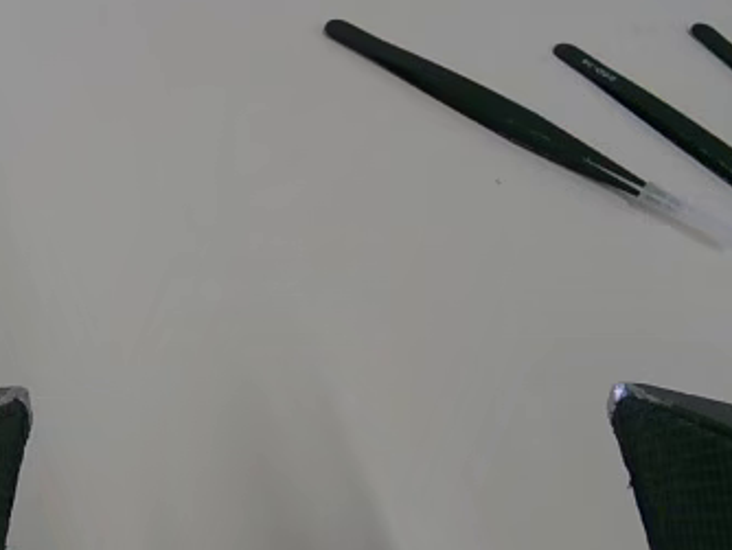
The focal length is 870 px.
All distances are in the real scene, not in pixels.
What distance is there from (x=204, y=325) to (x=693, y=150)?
149 millimetres

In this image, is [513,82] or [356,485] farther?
[513,82]

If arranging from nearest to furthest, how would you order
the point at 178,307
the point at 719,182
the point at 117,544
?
the point at 117,544
the point at 178,307
the point at 719,182

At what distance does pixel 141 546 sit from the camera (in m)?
0.143

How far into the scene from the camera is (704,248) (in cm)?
22.5

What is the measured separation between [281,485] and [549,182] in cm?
11.6

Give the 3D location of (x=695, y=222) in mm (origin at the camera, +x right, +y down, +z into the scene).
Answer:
(83, -13, 232)

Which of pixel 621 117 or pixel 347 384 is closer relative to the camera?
pixel 347 384

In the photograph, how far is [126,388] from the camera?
16.4 centimetres

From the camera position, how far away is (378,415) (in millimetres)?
171

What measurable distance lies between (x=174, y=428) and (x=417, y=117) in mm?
120

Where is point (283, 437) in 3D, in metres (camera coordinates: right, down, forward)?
(-0.016, 0.031, 0.164)

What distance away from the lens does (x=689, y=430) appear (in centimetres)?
8.9

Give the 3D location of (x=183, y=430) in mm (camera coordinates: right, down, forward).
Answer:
(-35, 30, 161)

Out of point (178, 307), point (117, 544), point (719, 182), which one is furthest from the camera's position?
point (719, 182)

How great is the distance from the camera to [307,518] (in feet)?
0.502

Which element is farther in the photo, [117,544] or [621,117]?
[621,117]

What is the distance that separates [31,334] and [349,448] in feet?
0.224

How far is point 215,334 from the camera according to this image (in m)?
0.178

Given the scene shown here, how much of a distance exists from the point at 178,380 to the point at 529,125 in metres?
0.124

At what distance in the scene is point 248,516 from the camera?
151mm

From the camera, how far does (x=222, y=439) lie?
161 millimetres

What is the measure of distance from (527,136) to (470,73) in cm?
3.3
